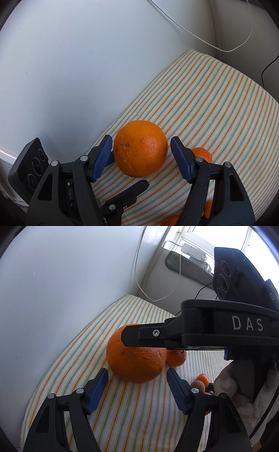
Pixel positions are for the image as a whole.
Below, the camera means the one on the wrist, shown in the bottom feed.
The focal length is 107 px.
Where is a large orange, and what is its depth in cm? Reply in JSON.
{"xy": [136, 361], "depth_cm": 10.3}
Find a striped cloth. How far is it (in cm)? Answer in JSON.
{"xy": [122, 413], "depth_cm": 9.9}
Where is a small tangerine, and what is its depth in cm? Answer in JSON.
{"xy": [176, 359], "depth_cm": 16.4}
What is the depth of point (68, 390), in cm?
9.5
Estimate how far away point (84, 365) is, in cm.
12.3
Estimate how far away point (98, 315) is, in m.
0.193
